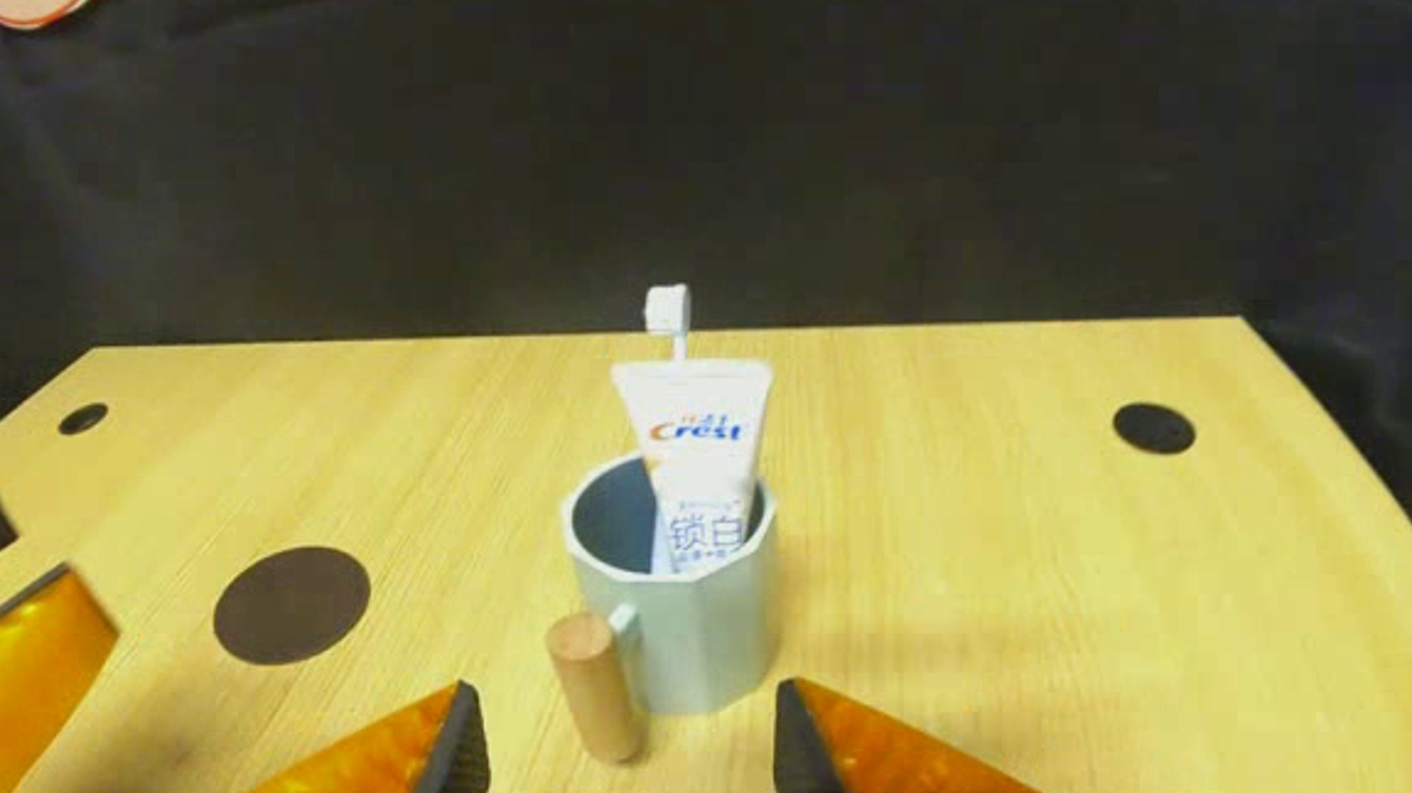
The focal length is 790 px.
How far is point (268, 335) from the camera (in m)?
0.626
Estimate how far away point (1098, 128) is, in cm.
37.2
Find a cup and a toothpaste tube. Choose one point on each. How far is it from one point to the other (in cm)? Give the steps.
Cup: at (691, 617), depth: about 24.4 cm
Toothpaste tube: at (701, 506), depth: about 24.6 cm
Difference in the image plane: about 4.2 cm
Depth difference = 24.6 - 24.4 = 0.2 cm
Total distance = sqrt(difference in the image plane^2 + depth difference^2) = sqrt(4.2^2 + 0.2^2) = 4.2 cm
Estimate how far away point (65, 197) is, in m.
0.558
